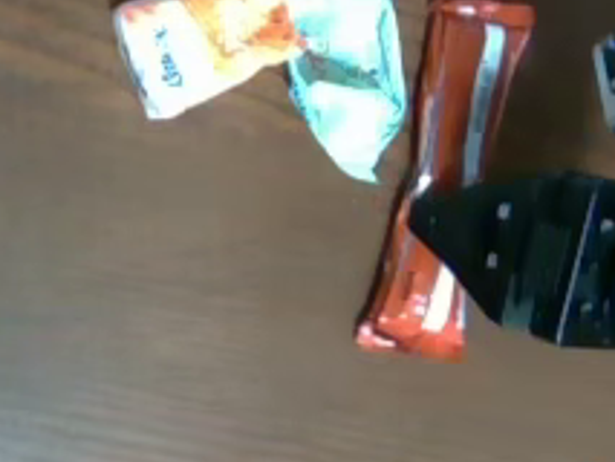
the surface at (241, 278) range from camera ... 45.0 centimetres
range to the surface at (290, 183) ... 45.8 centimetres
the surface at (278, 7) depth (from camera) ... 40.8 centimetres
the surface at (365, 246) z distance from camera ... 47.7 centimetres
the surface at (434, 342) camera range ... 47.6 centimetres
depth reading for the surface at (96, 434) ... 42.3 centimetres
